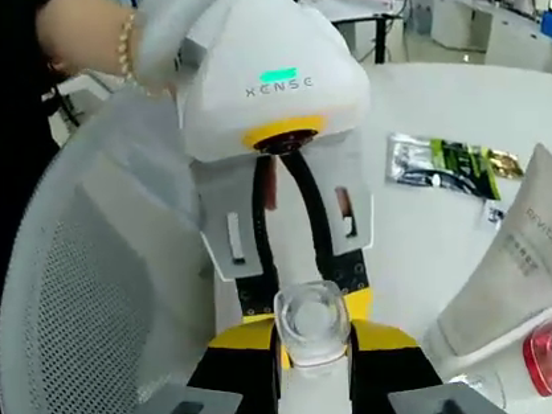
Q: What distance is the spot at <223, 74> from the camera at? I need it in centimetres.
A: Its depth is about 7 cm.
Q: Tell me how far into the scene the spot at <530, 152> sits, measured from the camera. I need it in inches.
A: Estimated at 13 in.
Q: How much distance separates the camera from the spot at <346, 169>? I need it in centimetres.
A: Approximately 14 cm.
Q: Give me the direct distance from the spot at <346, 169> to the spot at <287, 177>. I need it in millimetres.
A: Around 233 mm, point to point.
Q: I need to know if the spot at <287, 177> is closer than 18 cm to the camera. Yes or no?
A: No.
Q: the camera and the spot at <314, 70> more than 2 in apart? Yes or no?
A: Yes.
